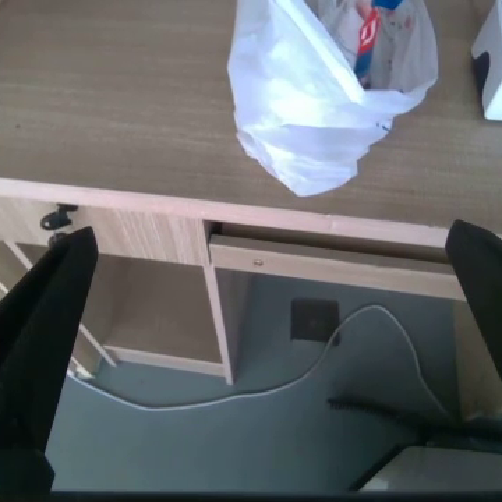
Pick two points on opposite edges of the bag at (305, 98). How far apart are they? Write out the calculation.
Actual size ≈ 15.7 cm
Opposite edges: (234, 98), (423, 98)
Size in the image = 423 − 234 = 189 px
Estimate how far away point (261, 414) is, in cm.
99.5
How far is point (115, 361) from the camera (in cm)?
104.5
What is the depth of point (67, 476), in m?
0.95
